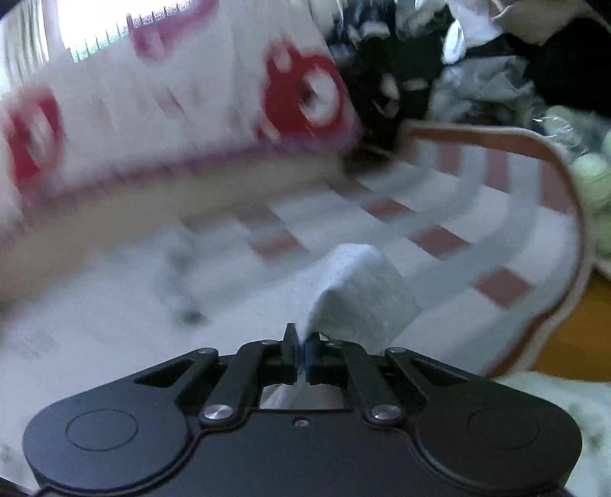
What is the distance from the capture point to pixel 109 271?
486 mm

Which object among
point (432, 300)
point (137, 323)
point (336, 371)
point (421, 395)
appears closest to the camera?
point (421, 395)

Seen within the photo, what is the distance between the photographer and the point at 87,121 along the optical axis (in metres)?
0.388

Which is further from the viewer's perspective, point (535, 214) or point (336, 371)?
point (535, 214)

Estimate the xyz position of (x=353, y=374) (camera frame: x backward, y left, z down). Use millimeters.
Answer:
(-74, -14, 30)

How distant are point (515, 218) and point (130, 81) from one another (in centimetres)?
69.0

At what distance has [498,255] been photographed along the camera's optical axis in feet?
0.938

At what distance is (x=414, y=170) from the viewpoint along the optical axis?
554 mm

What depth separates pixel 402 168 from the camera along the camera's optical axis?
0.590 metres

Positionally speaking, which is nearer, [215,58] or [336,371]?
[336,371]

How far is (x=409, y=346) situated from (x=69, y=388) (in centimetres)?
38.9

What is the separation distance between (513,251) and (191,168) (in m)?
0.540

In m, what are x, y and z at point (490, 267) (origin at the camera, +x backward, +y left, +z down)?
(-0.275, -0.218, 0.002)

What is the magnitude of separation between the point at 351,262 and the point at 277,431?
92 mm

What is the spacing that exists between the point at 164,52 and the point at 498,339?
0.667 m

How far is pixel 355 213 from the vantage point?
0.458 metres

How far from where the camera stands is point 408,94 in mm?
491

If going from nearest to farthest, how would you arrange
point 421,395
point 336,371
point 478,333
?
point 421,395
point 336,371
point 478,333

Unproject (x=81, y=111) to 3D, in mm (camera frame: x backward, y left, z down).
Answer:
(-374, 433, -305)

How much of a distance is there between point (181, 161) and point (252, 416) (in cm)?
52.7

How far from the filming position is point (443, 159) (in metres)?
0.480

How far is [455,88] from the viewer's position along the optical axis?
38.4 centimetres

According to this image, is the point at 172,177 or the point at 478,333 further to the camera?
the point at 172,177
